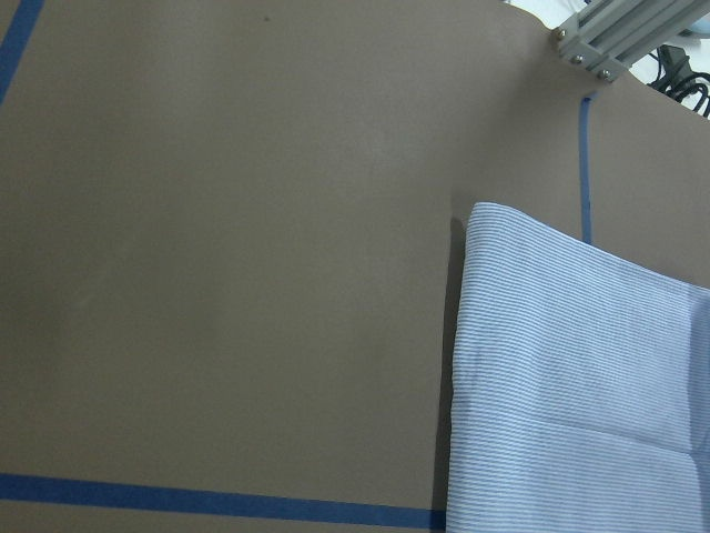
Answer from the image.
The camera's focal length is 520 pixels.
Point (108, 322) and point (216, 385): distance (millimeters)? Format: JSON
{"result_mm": 59}
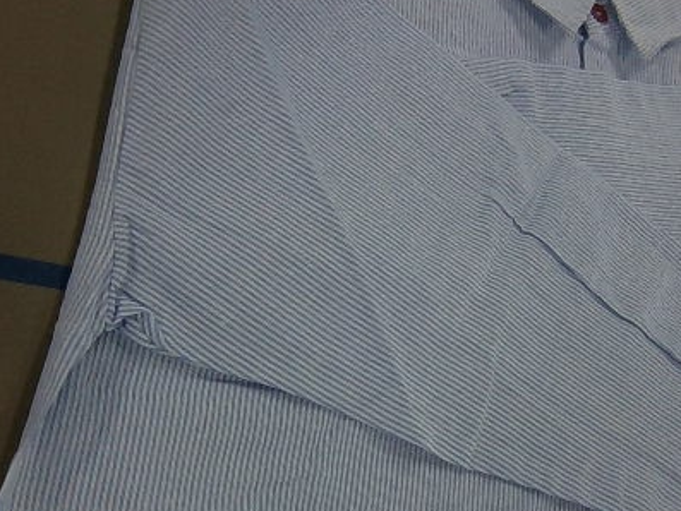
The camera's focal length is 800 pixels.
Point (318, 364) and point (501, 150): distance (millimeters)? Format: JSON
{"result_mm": 155}
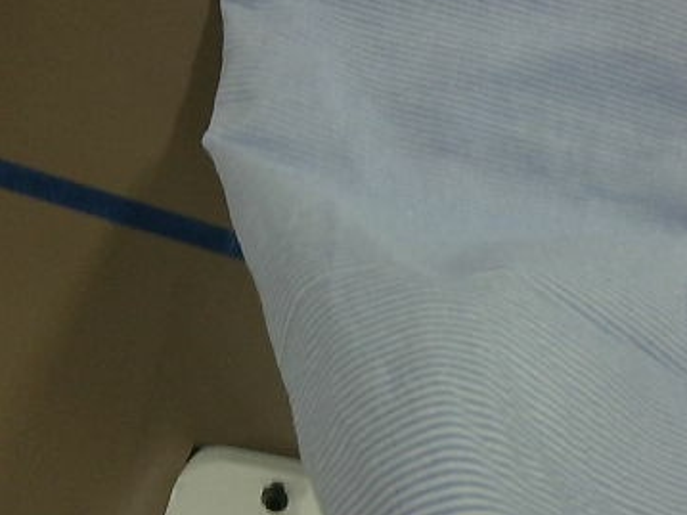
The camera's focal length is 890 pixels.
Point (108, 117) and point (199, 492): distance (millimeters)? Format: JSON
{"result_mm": 154}
